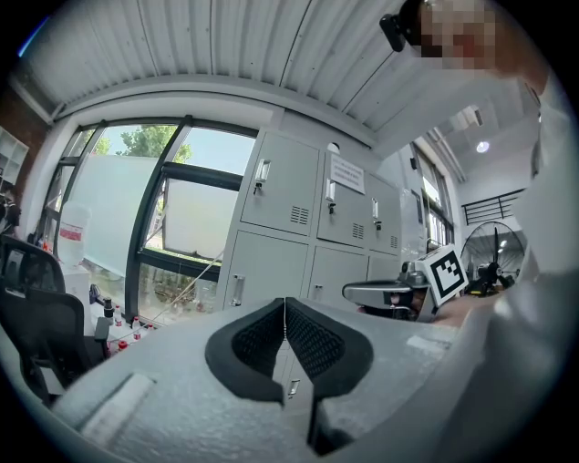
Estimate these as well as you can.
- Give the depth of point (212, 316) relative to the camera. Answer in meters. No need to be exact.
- Point (212, 316) sits about 0.07 meters away.
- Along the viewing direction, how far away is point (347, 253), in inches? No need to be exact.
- I'd say 22 inches.
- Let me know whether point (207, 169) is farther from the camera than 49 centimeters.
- Yes
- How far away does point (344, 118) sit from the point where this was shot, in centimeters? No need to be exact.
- Approximately 121 centimeters.
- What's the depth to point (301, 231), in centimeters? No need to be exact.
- 51 centimeters, roughly.
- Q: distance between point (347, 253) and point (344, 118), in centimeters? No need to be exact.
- The distance is about 154 centimeters.
